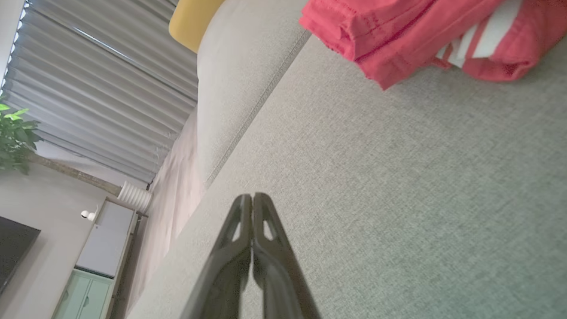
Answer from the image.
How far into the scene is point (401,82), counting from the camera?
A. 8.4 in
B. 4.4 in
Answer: A
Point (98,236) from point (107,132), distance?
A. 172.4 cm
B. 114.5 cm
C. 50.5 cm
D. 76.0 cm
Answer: A
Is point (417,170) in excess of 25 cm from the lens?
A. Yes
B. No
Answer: B
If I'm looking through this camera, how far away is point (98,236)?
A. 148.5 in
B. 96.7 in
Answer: B
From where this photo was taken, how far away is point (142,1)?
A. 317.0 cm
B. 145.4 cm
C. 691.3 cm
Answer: A
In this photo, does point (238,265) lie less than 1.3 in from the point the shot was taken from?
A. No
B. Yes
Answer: A
